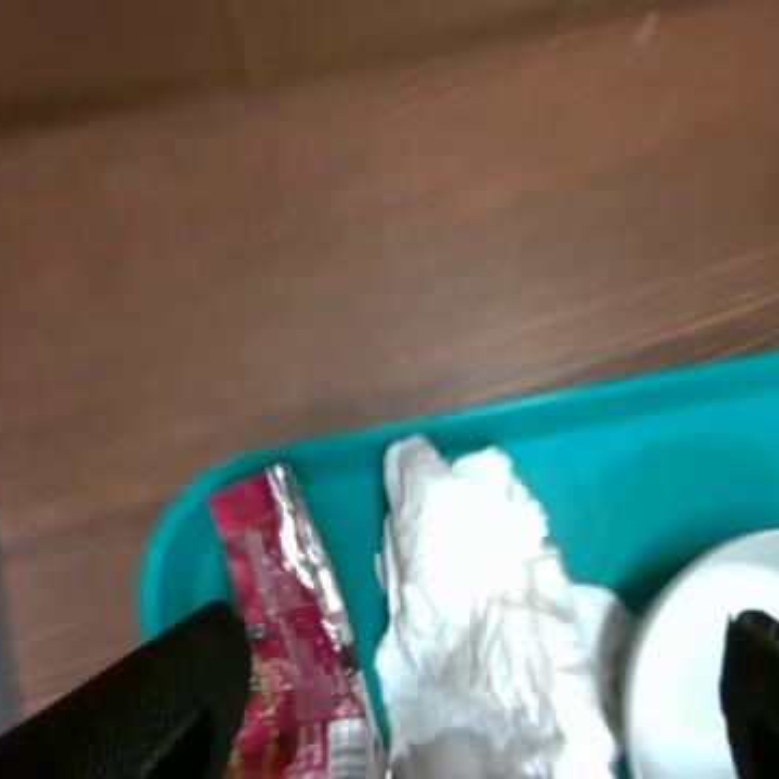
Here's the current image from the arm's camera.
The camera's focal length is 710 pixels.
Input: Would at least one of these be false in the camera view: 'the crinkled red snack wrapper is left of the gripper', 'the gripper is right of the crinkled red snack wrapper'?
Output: no
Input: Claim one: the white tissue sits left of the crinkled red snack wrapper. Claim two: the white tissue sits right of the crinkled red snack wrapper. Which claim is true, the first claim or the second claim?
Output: the second claim
